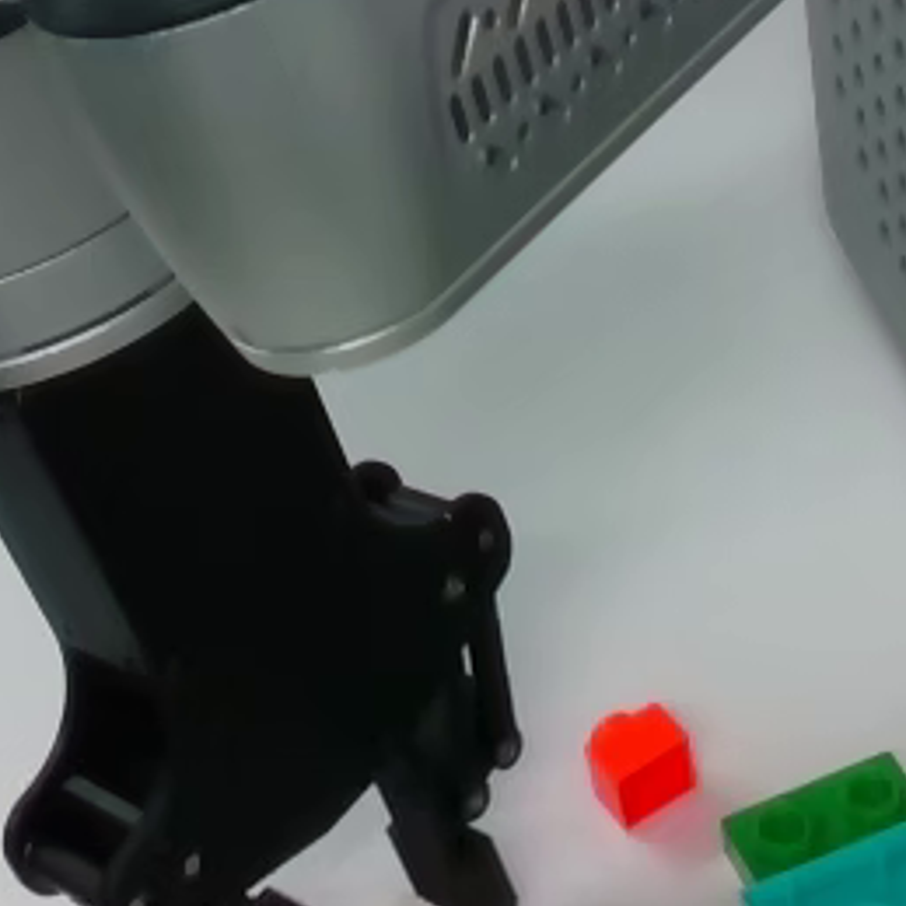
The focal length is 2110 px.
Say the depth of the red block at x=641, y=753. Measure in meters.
0.364 m

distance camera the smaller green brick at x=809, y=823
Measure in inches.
13.9 in

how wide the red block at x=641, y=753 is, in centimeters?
1.8 cm

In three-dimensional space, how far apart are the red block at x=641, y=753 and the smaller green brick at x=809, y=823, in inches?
1.2 in

